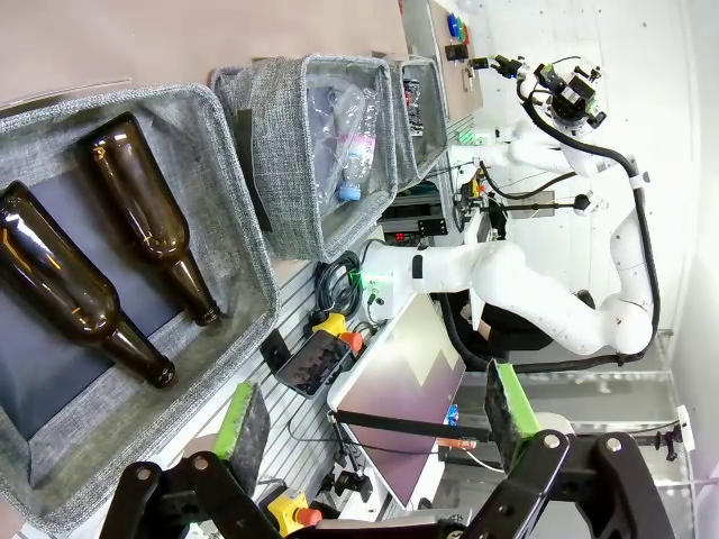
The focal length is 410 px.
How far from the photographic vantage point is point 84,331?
0.777 ft

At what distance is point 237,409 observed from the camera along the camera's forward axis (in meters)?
0.120

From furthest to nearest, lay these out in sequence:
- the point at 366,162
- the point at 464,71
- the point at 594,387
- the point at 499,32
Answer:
the point at 594,387
the point at 499,32
the point at 464,71
the point at 366,162

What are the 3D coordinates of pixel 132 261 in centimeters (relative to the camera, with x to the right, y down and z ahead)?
(-19.3, -1.2, 30.7)

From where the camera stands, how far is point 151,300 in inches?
12.82

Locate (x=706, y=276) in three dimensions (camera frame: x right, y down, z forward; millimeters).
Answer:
(2979, 11, 2602)

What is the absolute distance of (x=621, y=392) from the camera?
322.7 cm

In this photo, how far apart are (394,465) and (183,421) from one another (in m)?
0.761

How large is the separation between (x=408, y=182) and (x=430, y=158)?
0.167 m

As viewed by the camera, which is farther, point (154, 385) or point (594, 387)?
point (594, 387)

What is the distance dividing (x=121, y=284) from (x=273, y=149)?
7.30 inches

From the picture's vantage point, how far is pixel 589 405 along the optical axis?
10.574ft

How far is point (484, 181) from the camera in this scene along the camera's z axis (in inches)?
96.92

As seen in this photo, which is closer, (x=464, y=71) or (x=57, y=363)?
(x=57, y=363)

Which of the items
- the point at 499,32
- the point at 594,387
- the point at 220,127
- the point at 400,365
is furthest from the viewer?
the point at 594,387

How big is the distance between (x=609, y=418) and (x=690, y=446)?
3341 millimetres

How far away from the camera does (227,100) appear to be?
375 millimetres

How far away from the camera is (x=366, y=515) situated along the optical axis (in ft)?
2.682

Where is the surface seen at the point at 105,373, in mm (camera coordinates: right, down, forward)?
(-207, 79, 278)

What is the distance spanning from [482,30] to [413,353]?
114.32 inches

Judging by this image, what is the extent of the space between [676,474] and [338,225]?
358.7 centimetres

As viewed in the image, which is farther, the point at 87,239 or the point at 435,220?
the point at 435,220

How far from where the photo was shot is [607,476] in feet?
0.258
